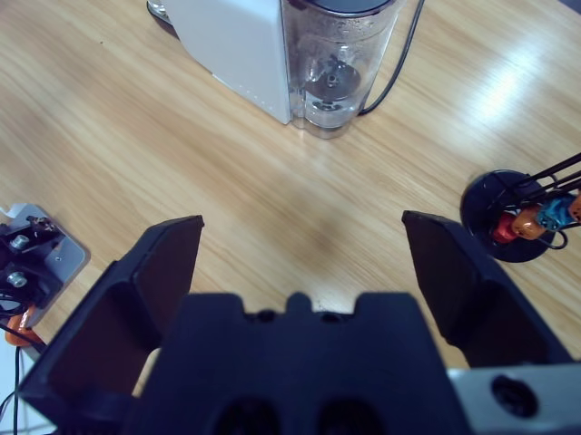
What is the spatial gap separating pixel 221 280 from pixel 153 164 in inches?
6.78

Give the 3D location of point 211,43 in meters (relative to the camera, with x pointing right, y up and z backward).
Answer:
(-0.094, 0.205, -0.294)

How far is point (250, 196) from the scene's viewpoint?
0.331 meters

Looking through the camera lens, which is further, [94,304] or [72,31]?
[72,31]

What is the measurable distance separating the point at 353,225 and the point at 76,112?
0.395 m

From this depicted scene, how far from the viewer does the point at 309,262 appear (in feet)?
1.034

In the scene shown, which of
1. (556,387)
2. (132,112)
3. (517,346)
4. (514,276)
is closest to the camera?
(556,387)

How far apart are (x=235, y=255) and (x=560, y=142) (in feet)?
1.422

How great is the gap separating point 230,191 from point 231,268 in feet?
0.310

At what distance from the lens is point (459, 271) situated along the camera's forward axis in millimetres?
81

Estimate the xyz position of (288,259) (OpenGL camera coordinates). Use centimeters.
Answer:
(-1.1, -3.5, -31.6)

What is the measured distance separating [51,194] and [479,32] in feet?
2.005

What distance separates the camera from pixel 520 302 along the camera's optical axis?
0.214 ft

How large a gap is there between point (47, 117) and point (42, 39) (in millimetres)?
142

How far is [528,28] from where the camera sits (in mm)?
366

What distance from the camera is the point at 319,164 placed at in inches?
13.26

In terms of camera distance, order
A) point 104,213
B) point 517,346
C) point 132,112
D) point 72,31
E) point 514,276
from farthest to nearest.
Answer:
point 72,31, point 132,112, point 104,213, point 514,276, point 517,346

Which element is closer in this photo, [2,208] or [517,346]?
[517,346]

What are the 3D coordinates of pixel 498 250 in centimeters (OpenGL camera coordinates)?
(22.7, -2.3, -30.4)

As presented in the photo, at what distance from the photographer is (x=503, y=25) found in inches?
14.46

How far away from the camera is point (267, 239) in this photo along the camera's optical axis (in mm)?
321

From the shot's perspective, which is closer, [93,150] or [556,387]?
[556,387]

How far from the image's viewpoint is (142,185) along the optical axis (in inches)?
13.21
